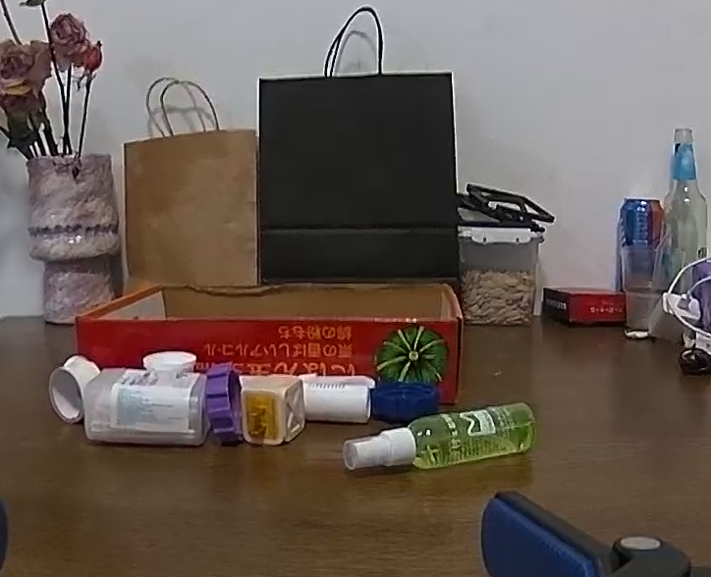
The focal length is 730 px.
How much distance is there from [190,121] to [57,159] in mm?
206

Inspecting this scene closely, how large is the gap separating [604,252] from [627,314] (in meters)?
0.15

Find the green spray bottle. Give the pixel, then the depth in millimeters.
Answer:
(453, 438), 449 millimeters

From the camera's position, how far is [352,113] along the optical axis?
0.92m

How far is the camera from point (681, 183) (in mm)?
956

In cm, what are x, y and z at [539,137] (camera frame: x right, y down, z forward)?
(26.5, -21.4, 100.7)

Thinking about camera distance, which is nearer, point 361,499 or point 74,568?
point 74,568

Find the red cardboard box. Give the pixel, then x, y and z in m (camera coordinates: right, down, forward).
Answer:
(276, 346), at (-0.065, 0.048, 0.599)

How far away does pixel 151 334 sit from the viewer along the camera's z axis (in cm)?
60.2

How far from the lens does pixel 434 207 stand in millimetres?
917

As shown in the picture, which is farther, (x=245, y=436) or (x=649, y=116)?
(x=649, y=116)

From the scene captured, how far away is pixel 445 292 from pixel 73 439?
41.6cm

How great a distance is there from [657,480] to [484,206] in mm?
551

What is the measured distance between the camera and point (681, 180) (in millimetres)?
956

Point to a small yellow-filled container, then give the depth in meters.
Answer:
(271, 411), 0.493 meters

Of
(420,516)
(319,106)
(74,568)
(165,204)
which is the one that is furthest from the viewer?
(165,204)

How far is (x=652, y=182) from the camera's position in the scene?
100.1 cm

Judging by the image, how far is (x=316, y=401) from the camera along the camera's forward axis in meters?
0.54

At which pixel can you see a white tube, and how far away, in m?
[335,398], 0.537 m

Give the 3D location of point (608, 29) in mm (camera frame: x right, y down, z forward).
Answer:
(377, -374, 976)

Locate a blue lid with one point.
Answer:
[406,401]

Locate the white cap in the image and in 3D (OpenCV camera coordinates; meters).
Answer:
[170,364], at (-0.140, 0.058, 0.543)

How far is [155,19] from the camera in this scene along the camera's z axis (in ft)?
3.34
